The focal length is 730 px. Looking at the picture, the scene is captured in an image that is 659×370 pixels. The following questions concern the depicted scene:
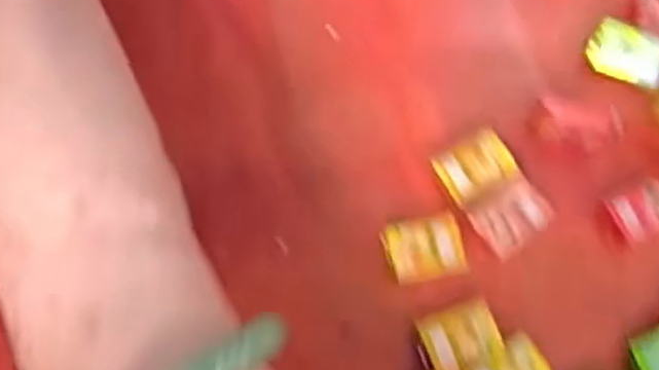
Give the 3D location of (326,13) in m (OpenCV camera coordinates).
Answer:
(-0.001, -0.066, 0.281)

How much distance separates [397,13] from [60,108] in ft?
0.47

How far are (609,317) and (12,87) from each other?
19.9 cm

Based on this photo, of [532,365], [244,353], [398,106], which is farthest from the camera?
[398,106]

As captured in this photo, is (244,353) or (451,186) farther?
(451,186)

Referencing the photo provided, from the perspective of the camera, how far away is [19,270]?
0.574ft

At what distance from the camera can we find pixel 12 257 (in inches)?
6.92

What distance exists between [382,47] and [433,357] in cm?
11.5

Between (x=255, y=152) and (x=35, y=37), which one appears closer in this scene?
(x=35, y=37)

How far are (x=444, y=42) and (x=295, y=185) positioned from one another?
7.9cm

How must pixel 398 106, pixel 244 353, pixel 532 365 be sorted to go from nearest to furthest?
pixel 244 353
pixel 532 365
pixel 398 106

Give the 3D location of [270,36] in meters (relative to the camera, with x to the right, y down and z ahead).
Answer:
(-0.022, -0.056, 0.277)

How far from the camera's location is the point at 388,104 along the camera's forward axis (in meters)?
0.27

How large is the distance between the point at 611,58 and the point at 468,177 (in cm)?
6.7

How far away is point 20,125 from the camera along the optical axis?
0.586ft

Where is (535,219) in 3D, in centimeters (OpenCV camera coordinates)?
(7.0, 1.2, 25.2)

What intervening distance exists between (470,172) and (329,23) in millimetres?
78

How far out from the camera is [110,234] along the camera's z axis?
176 mm

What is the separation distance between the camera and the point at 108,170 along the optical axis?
0.18 meters

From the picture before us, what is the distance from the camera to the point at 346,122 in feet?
0.88

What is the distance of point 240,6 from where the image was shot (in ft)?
0.92

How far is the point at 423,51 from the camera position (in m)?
0.28

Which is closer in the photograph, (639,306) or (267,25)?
(639,306)
